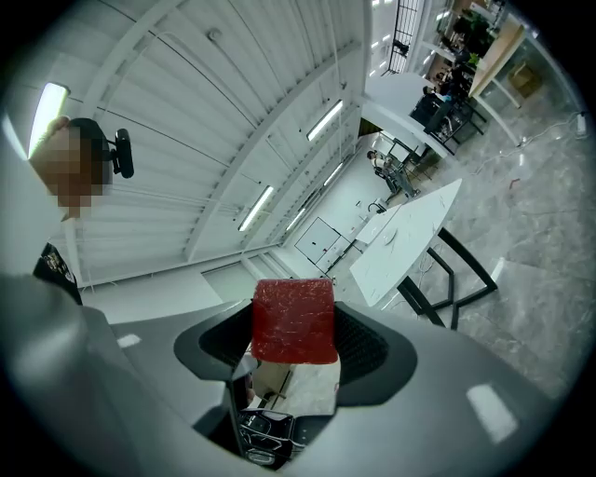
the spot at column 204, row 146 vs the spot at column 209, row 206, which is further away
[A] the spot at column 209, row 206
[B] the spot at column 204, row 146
A

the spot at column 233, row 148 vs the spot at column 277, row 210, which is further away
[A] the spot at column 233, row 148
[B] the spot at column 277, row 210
B

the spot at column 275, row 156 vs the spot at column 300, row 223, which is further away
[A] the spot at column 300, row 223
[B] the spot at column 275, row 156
A

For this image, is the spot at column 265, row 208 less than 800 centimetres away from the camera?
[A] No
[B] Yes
B

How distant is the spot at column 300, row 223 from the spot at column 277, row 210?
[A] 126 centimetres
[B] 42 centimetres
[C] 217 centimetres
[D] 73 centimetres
A

